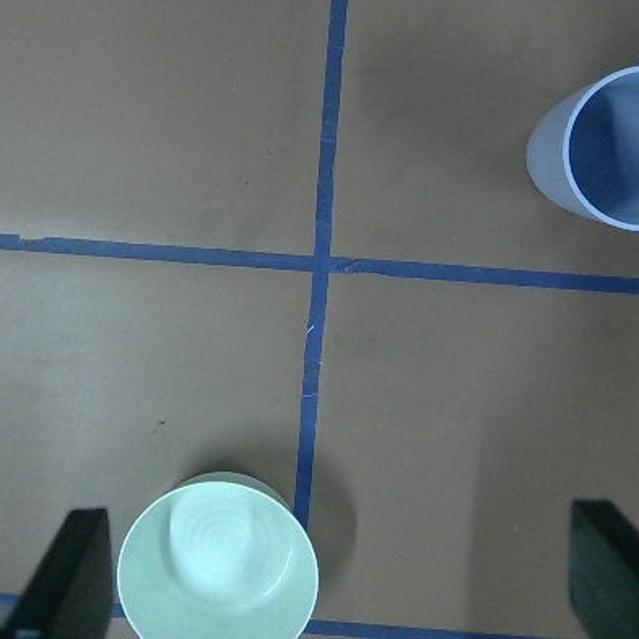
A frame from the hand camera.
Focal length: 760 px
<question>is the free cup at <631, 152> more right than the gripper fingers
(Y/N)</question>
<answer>Y</answer>
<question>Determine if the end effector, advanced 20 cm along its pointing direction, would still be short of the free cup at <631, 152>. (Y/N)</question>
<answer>Y</answer>
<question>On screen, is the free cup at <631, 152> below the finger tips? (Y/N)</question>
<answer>N</answer>
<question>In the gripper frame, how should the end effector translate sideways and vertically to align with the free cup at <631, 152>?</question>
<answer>19.2 cm right and 8.3 cm up</answer>
